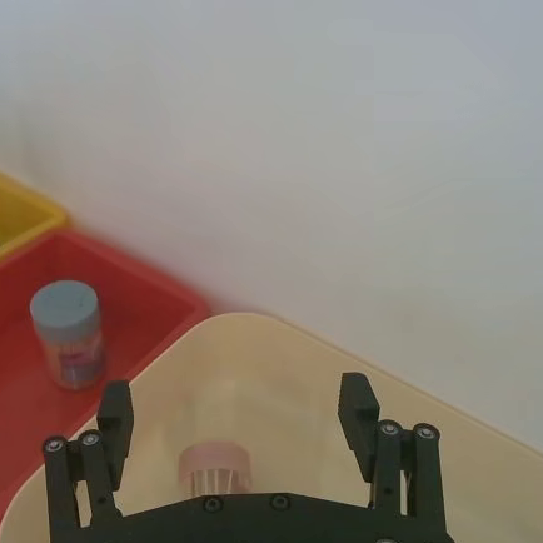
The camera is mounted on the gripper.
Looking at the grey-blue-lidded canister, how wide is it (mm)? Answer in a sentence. For the grey-blue-lidded canister, the width is 43 millimeters.
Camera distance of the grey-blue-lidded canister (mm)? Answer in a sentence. Relative to the camera, the grey-blue-lidded canister sits at a depth of 358 millimeters.
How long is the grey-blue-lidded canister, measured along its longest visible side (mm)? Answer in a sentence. The longest side of the grey-blue-lidded canister is approximately 89 millimeters.
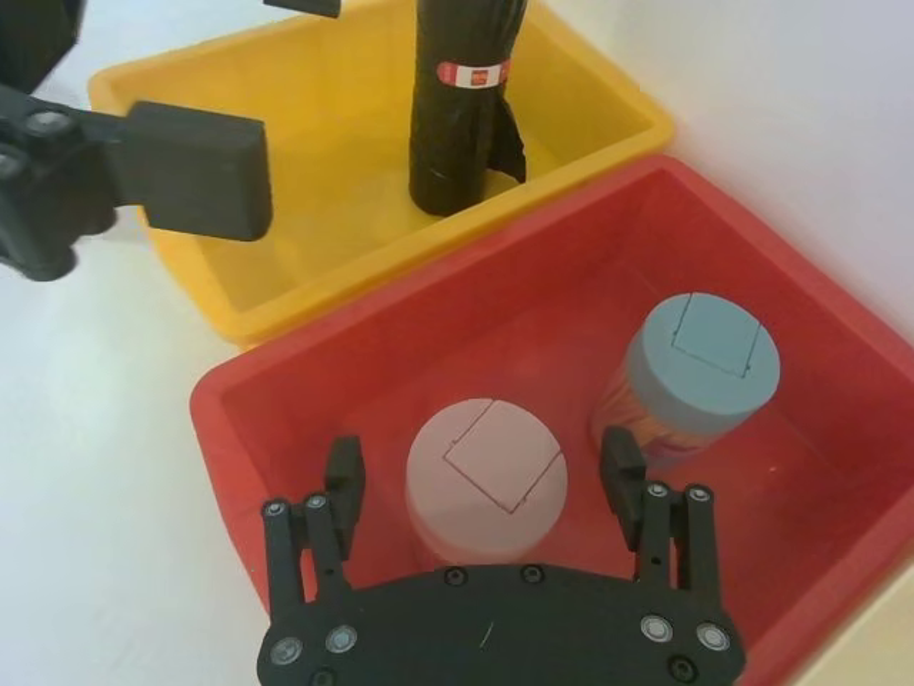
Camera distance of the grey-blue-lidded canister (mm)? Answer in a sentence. Relative to the camera, the grey-blue-lidded canister sits at a depth of 191 millimeters.
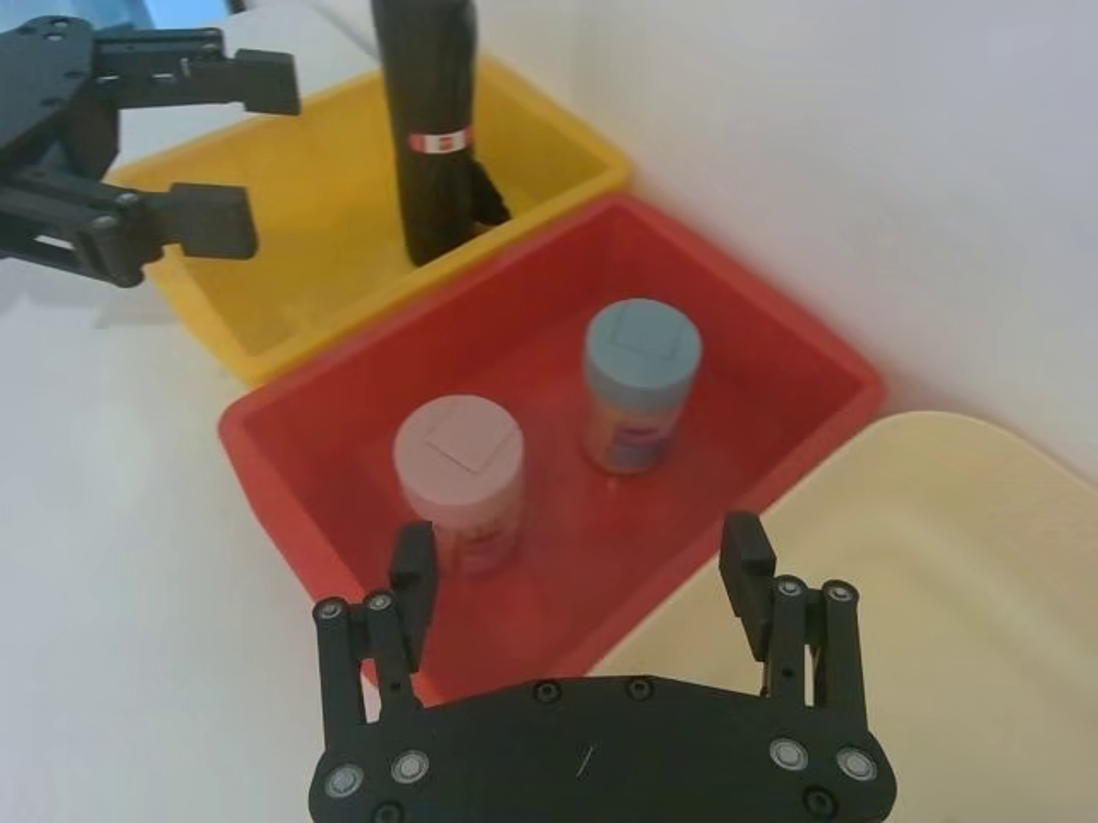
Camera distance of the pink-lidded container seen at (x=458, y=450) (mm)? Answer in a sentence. Relative to the camera, the pink-lidded container seen at (x=458, y=450) sits at a depth of 255 millimeters.
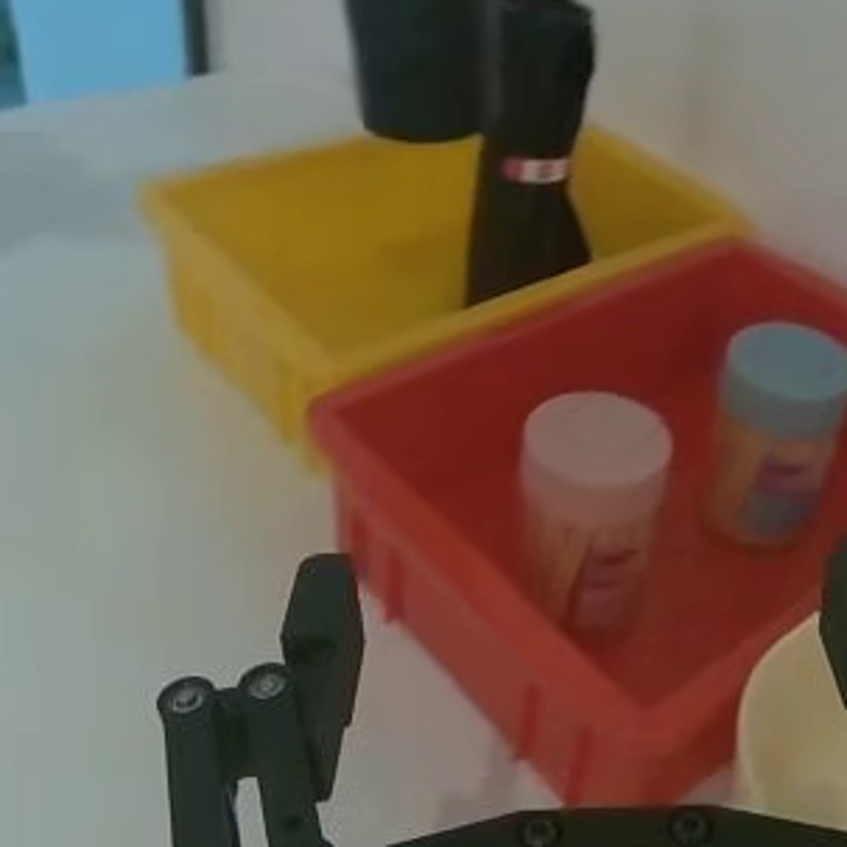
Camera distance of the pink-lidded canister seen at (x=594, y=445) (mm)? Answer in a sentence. Relative to the camera, the pink-lidded canister seen at (x=594, y=445) sits at a depth of 361 millimeters.
